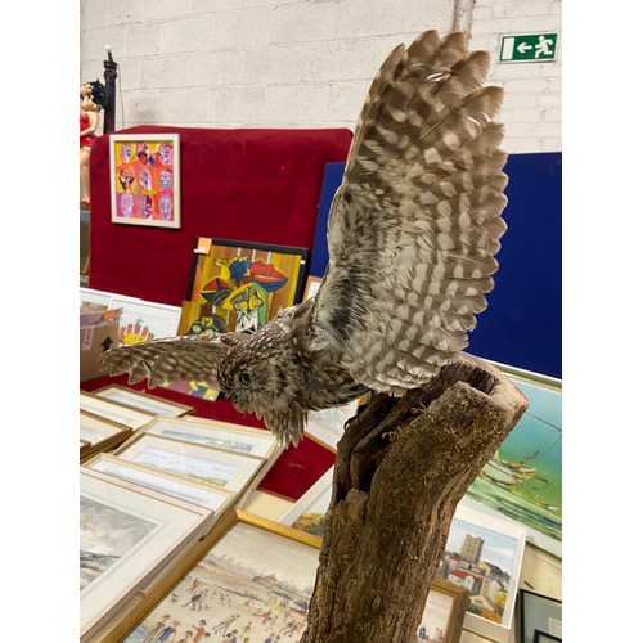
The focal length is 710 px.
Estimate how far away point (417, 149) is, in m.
1.166
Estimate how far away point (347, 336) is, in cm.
135.6
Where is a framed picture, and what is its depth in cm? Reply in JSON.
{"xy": [527, 464], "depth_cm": 210.8}
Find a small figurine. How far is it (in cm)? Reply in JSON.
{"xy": [89, 129], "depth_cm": 372.5}
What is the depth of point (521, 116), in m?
2.795
